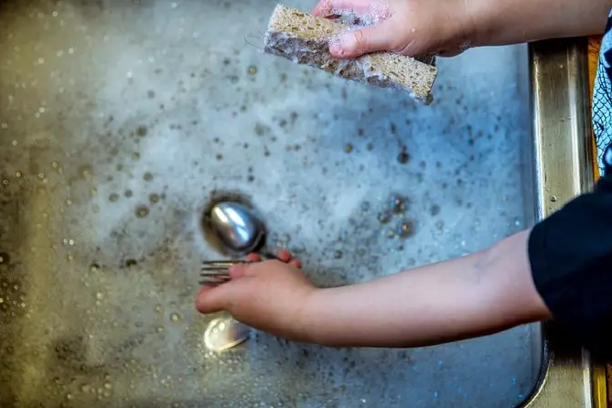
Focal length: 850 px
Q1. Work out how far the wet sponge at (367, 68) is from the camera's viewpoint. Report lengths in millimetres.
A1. 573 mm.

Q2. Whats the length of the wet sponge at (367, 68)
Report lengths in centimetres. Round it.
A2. 12 cm.

